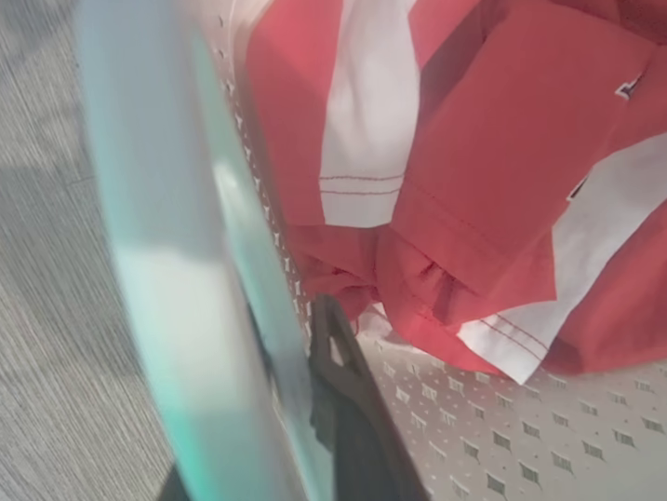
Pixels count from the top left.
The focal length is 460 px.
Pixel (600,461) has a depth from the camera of 0.154 m.
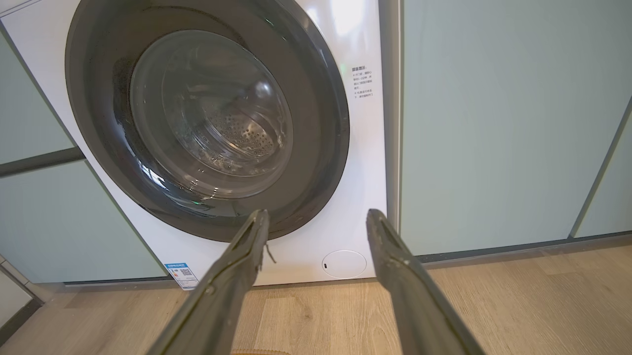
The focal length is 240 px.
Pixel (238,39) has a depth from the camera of 0.374 m.
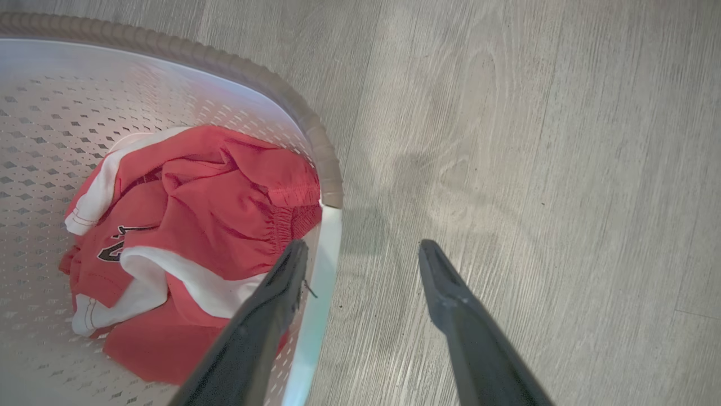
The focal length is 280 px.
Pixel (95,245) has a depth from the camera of 0.229 m.
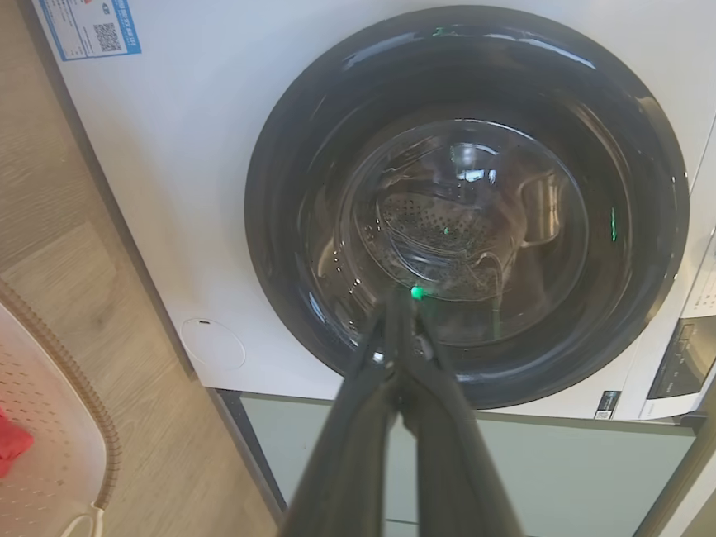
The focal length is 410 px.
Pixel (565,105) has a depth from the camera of 0.341 m.
